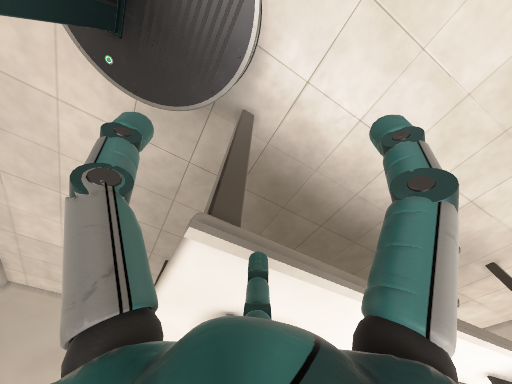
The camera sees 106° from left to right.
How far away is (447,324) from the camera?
4.2cm

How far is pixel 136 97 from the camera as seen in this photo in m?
0.609

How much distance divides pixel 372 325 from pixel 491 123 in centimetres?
135.1

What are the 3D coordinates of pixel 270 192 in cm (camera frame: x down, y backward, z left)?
(0.3, -111.7, -8.4)

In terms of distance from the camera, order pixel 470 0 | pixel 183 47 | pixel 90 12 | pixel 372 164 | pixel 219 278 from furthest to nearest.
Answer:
pixel 372 164 > pixel 470 0 > pixel 183 47 > pixel 90 12 > pixel 219 278

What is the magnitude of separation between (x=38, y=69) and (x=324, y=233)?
5.384 feet

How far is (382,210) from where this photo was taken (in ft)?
3.851

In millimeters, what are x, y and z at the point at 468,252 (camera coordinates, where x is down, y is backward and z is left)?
(433, -1381, -1520)

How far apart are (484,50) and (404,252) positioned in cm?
117.0

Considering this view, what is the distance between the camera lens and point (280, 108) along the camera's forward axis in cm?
84.9

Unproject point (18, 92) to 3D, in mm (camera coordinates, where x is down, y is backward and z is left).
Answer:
(-432, -838, 1031)

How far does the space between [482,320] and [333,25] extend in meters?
3.127

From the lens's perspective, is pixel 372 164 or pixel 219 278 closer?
pixel 219 278

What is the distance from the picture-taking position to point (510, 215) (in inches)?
46.08

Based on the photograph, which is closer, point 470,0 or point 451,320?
point 451,320

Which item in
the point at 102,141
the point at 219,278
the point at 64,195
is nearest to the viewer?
the point at 102,141

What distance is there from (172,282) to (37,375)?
7.827 ft

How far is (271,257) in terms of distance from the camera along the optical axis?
0.815 feet

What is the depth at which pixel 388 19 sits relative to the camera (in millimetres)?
670

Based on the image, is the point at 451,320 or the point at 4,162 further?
the point at 4,162

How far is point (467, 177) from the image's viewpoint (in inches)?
40.37

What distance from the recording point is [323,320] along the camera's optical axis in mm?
361

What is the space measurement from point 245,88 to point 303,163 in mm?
451
